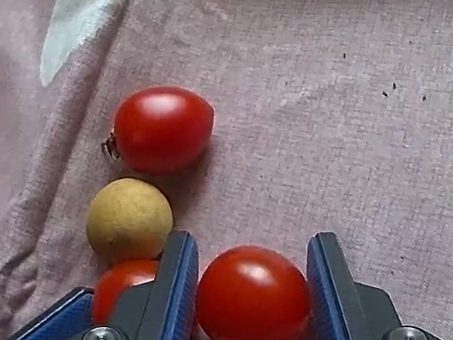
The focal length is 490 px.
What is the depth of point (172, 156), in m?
0.15
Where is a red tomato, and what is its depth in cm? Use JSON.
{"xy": [251, 296], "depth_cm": 11.0}
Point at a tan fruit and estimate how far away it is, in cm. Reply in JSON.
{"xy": [131, 220], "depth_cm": 13.6}
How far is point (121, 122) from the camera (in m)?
0.15
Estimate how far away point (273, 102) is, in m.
0.15
